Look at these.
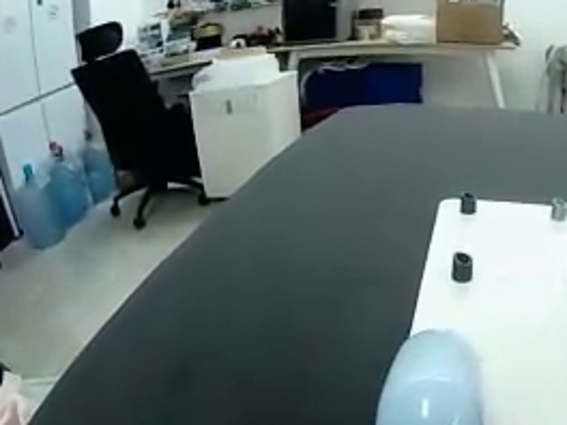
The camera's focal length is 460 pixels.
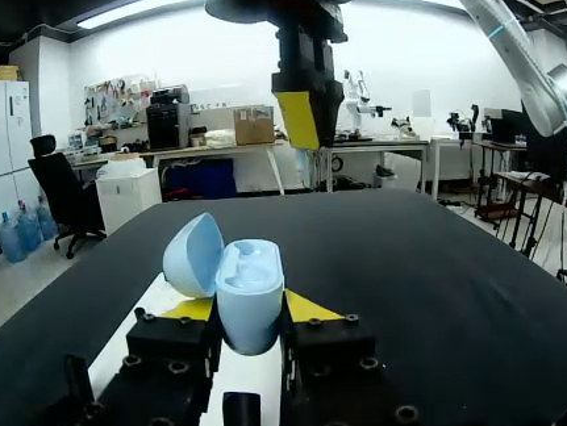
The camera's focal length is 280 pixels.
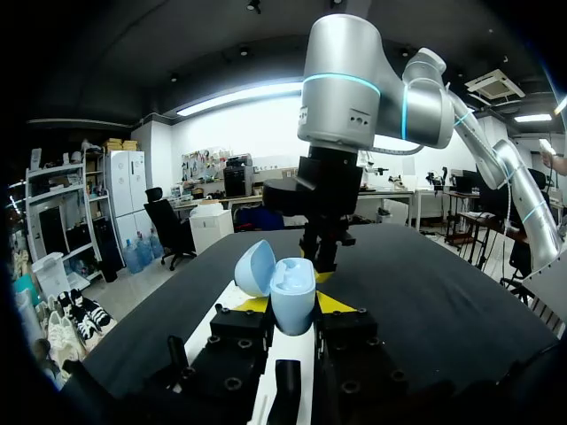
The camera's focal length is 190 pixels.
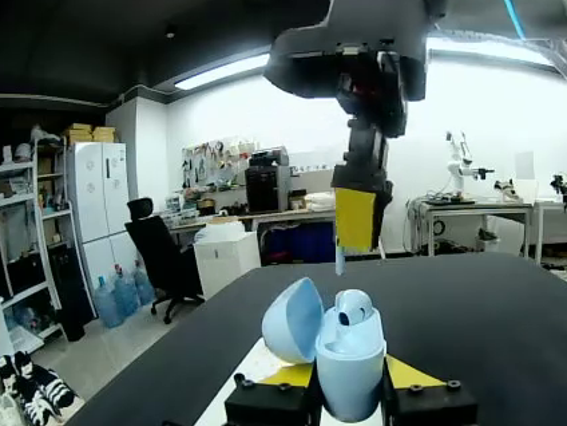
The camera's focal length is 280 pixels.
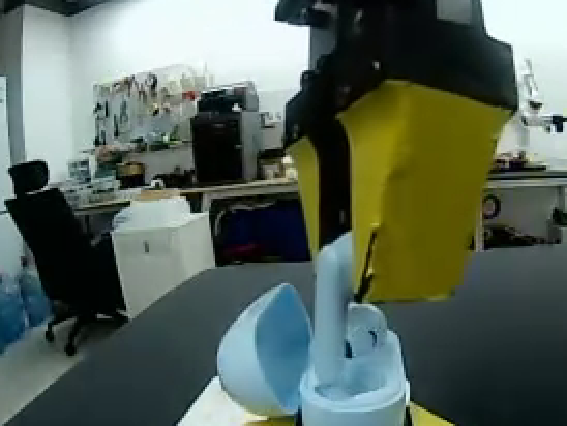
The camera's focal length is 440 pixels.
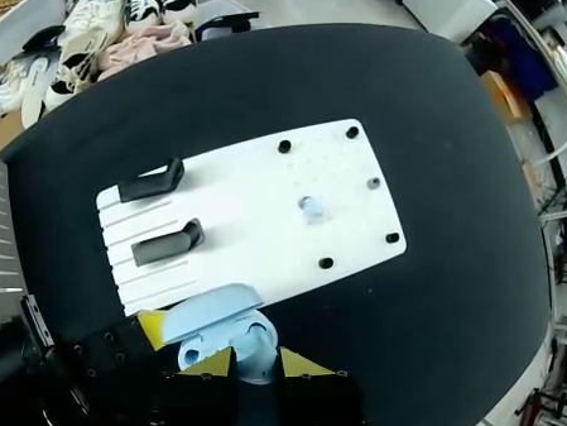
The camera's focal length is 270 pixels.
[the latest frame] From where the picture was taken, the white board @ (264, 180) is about 0.26 meters away.
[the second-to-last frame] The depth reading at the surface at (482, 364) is 0.32 meters.
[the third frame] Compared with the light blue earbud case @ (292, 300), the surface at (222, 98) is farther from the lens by 2.30 meters.
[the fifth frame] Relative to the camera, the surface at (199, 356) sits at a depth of 0.41 meters.
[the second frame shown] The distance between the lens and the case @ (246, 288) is 0.10 meters.
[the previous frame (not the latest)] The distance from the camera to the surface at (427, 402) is 0.28 meters.
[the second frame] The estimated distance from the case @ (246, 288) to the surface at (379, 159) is 3.34 meters.
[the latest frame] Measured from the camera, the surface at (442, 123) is 0.33 meters away.
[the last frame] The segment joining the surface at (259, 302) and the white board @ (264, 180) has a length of 0.17 meters.
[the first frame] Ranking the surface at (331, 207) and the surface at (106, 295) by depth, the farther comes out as the surface at (106, 295).
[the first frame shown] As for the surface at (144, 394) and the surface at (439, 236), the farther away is the surface at (439, 236).
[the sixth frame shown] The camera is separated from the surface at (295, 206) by 0.26 meters.
